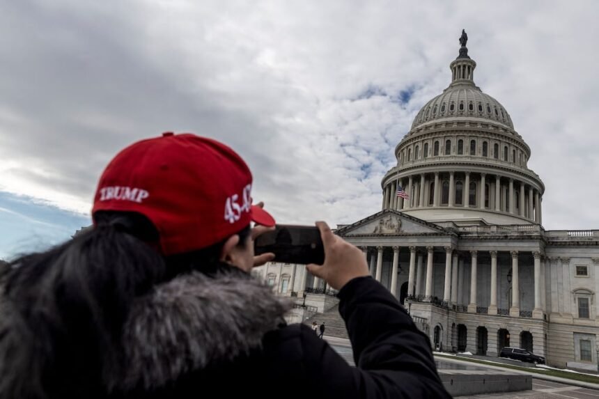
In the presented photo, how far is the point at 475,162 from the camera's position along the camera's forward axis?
66.9 m

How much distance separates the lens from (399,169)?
7394cm

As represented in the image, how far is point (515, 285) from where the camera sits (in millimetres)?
49750

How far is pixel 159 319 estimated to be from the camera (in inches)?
54.1

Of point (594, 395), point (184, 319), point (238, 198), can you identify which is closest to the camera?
point (184, 319)

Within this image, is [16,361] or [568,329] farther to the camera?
[568,329]

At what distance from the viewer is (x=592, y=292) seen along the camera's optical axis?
157 feet

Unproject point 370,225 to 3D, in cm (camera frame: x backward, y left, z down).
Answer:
(-5994, -976, 366)

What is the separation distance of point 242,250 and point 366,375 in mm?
723

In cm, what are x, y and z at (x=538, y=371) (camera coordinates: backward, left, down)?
(-3019, -1664, 1197)

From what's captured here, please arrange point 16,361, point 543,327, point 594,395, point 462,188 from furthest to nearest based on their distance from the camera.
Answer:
point 462,188 → point 543,327 → point 594,395 → point 16,361

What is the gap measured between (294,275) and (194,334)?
68798 millimetres

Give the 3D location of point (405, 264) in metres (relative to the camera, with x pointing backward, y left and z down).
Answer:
(-60.97, -14.82, 9.20)

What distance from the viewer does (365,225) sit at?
6041 cm

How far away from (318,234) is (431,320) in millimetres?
49382

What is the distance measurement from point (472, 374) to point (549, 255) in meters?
44.8

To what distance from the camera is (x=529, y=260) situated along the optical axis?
53.0 metres

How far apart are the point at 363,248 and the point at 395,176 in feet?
65.6

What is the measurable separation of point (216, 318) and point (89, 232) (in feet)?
1.70

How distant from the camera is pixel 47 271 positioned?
131 cm

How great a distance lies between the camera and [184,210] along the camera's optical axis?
1.62 meters
